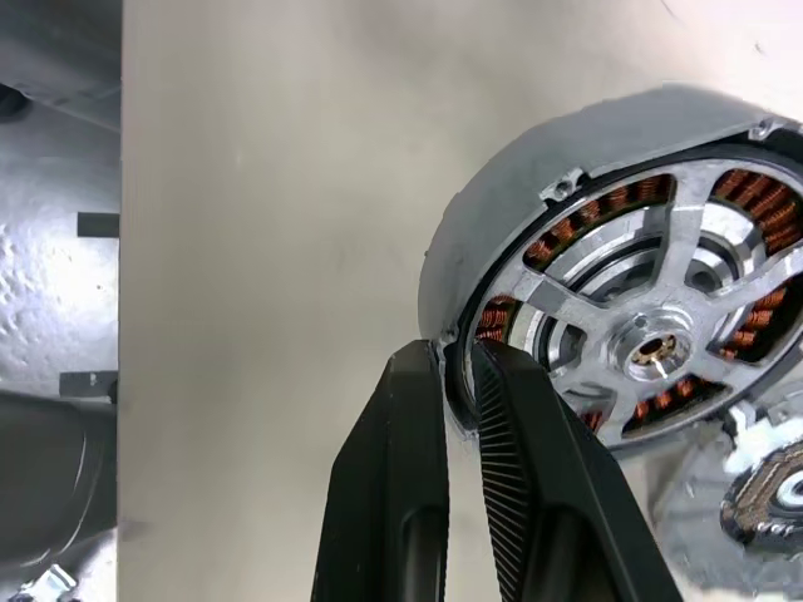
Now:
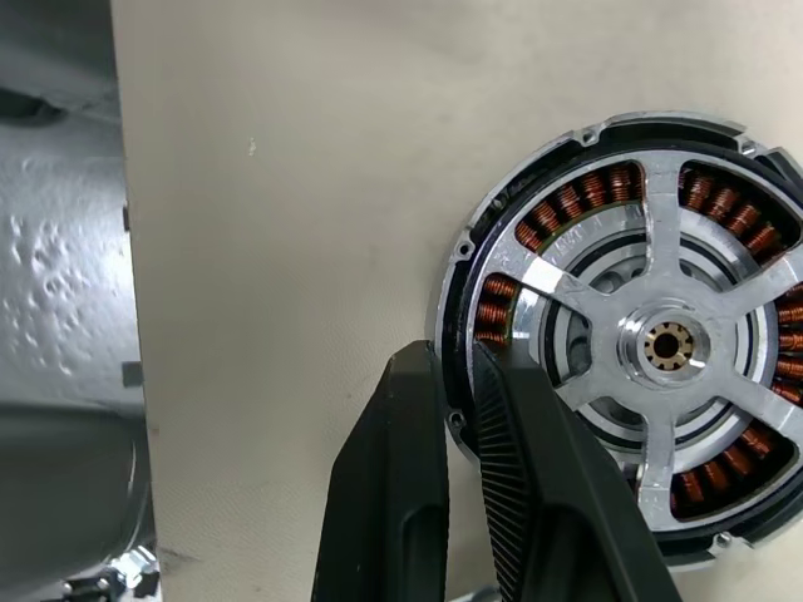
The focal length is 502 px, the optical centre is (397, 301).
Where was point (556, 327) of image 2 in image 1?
moved
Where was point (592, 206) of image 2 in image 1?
moved
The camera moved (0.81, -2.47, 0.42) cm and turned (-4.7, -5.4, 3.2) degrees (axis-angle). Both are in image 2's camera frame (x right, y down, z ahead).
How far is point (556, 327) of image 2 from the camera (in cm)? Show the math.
Same point in image 1: it moved, so can't triangulate
Estimated depth ≈ 11.4 cm
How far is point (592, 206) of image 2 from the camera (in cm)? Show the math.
Same point in image 1: it moved, so can't triangulate
Estimated depth ≈ 11.4 cm
